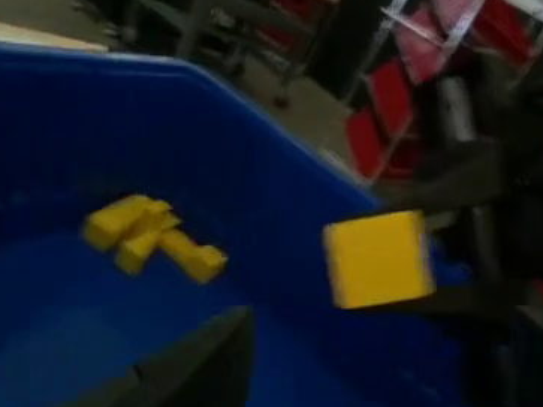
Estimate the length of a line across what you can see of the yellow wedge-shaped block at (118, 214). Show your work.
Real span ~ 8.2 cm
Edge pixels: (89, 241), (141, 194)
Span in the image = sqrt((141 - 89)**2 + (241 - 194)**2) = 70 px
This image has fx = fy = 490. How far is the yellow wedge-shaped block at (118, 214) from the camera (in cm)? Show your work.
Depth = focal length * real span / span in the image = 490 * 8.2 / 70 = 57.4 cm
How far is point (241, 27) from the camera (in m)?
3.759
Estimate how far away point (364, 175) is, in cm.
306.1
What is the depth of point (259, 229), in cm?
57.1
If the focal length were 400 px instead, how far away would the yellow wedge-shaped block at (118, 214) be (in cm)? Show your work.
Depth = focal length * real span / span in the image = 400 * 8.2 / 70 = 46.9 cm
